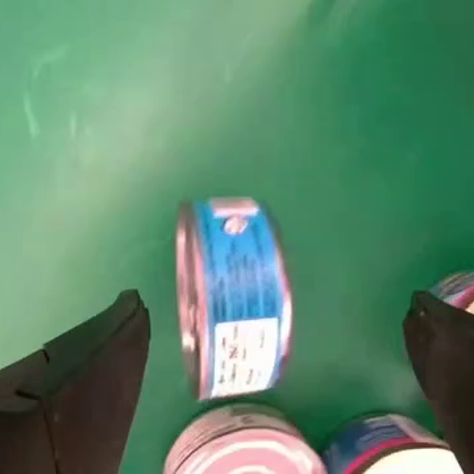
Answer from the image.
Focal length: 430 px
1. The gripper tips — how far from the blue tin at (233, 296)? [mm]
38 mm
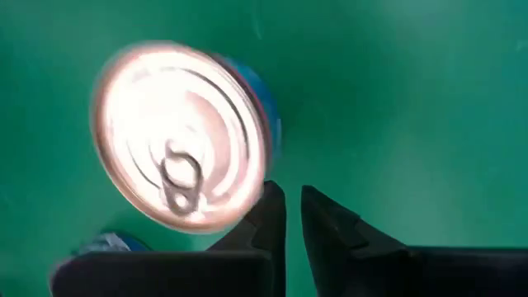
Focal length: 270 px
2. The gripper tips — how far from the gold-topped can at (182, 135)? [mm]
54 mm
